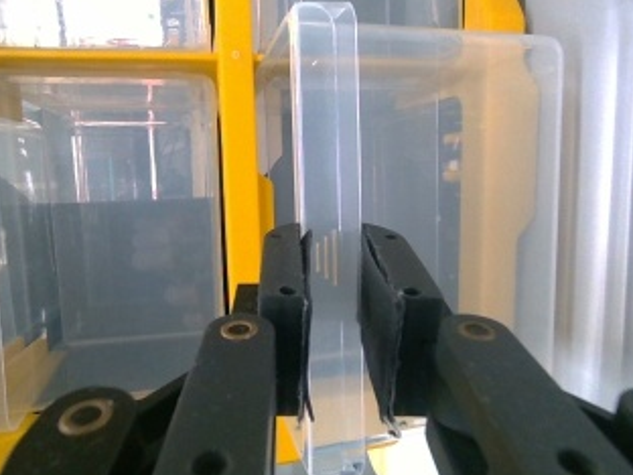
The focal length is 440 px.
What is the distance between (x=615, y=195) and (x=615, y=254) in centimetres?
1.9

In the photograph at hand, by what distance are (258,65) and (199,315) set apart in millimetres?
99

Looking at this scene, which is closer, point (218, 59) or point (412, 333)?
point (412, 333)

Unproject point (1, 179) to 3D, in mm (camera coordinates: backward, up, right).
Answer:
(-135, 19, -102)

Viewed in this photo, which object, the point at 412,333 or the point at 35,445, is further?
the point at 412,333

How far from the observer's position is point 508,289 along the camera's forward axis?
6.88 inches

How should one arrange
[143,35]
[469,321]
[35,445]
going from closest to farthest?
1. [35,445]
2. [469,321]
3. [143,35]

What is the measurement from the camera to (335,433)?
9.1cm

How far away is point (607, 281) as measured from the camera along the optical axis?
151 mm

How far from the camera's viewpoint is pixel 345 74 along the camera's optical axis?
85mm

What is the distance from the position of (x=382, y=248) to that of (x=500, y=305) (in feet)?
0.354

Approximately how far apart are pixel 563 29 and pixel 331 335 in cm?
14.4

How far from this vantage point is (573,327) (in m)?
0.165

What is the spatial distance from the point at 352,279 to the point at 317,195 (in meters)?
0.018

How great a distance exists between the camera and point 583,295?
161 mm

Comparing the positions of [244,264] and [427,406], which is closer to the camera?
[427,406]

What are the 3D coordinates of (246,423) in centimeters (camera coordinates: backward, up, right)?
(-5.2, -2.2, -0.8)

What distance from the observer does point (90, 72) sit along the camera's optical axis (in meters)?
0.140

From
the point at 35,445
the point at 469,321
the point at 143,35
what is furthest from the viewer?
the point at 143,35

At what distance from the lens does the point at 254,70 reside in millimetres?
147

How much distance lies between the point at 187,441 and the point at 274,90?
0.402ft

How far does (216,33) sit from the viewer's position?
144mm

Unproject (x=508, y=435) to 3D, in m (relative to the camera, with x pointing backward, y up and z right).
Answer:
(-0.051, -0.022, 0.022)
